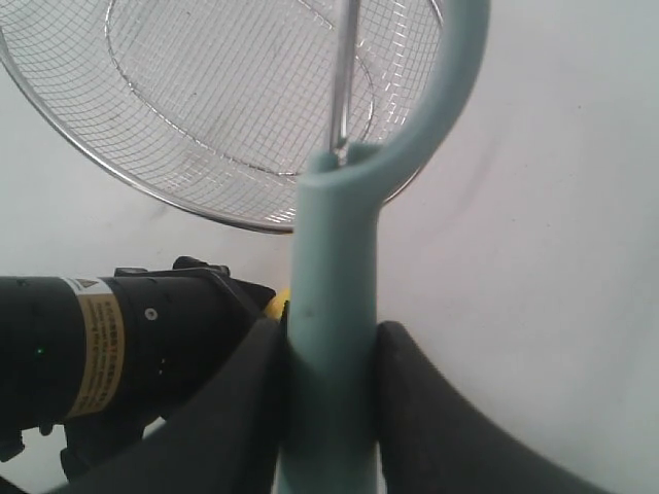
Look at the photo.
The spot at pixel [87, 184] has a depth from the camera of 376 mm.
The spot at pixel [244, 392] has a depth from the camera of 80 mm.
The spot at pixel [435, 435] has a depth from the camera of 70 mm.
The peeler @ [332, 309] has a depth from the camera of 102 mm.
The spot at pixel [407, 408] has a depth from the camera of 79 mm.
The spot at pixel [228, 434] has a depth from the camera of 70 mm.
